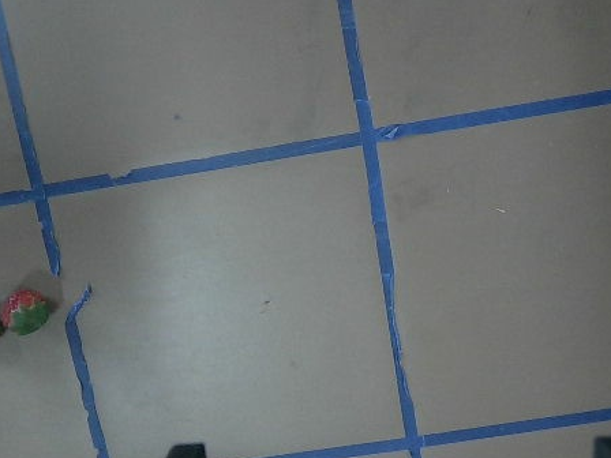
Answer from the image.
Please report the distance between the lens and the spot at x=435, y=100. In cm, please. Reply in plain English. The depth is 43.8 cm.
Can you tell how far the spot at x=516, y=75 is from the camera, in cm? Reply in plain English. I'd say 43.0 cm.
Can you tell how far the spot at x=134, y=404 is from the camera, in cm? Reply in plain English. 49.9 cm or so.
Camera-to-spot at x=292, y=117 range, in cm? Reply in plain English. The spot at x=292, y=117 sits about 44.9 cm away.
